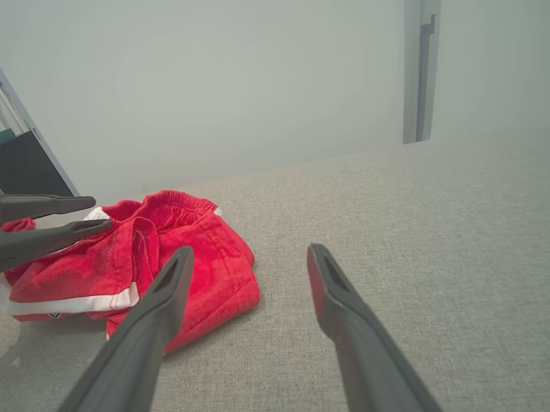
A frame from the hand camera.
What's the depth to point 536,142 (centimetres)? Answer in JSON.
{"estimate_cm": 34.9}
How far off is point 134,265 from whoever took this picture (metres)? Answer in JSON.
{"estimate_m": 0.204}
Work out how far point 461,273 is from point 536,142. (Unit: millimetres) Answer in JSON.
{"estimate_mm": 257}
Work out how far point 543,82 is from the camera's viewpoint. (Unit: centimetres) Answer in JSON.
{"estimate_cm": 63.6}
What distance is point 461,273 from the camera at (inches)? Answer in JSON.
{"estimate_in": 7.9}
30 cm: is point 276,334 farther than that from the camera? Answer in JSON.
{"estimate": false}
